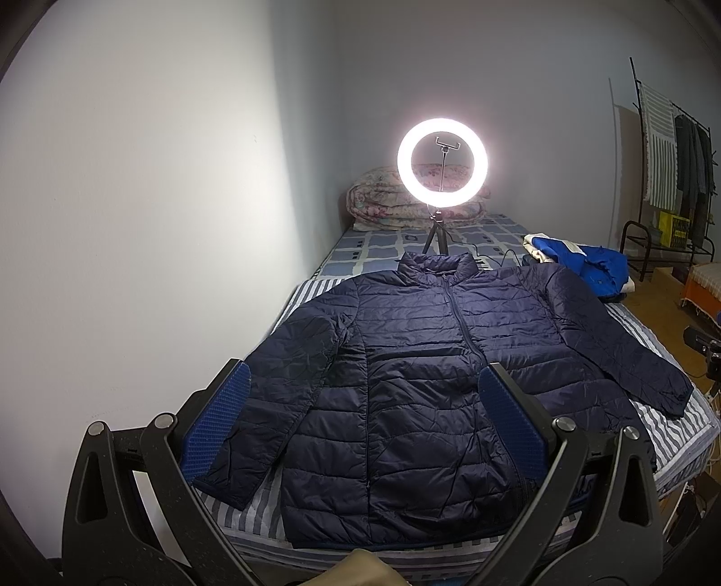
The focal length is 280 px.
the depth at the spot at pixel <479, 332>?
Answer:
54.0 cm
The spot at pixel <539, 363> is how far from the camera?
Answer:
40.7 cm
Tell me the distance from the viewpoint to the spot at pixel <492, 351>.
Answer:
46.0 cm
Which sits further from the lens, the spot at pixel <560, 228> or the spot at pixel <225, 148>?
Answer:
the spot at pixel <560, 228>
